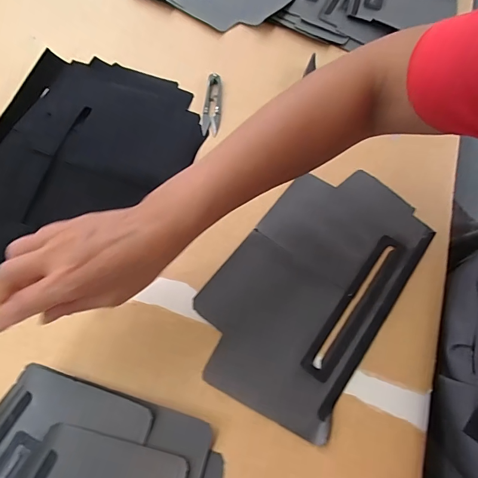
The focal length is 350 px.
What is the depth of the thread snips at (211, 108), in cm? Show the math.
Edges: (212, 73), (205, 136)
Actual size ≈ 8.6 cm
Apparent size = sqrt((212 - 205)^2 + (136 - 73)^2) = 63 px
Distance = focal length * actual size / apparent size = 350 * 8.6 / 63 = 47.8 cm
